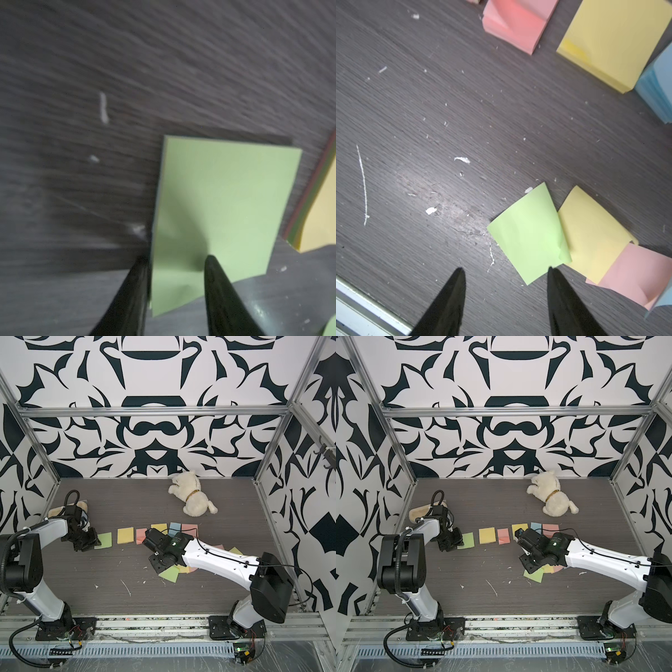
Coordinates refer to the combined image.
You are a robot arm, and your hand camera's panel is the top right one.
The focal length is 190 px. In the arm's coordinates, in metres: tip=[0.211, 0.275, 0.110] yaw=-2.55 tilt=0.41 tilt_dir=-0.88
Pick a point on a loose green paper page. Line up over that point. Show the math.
Loose green paper page: pixel (528, 232)
Where the gripper would land: (515, 217)
Error right in the image ≈ 0.013 m
Error up in the image ≈ -0.015 m
Image right, in the arm's axes = (cos(yaw), sin(yaw)) = (cos(-2.55), sin(-2.55)) = (-0.830, -0.558)
Image up, in the arm's axes = (-sin(yaw), cos(yaw)) = (0.558, -0.830)
Move = error right · image right + error up · image up = 0.013 · (-0.830, -0.558) + (-0.015) · (0.558, -0.830) = (-0.019, 0.005) m
New position = tip + move = (0.211, 0.275) + (-0.019, 0.005) = (0.192, 0.280) m
Distance to move = √((-0.019)² + 0.005²) = 0.01965 m
Lined up before the move (within 0.02 m)? 0.01965 < 0.02, so yes
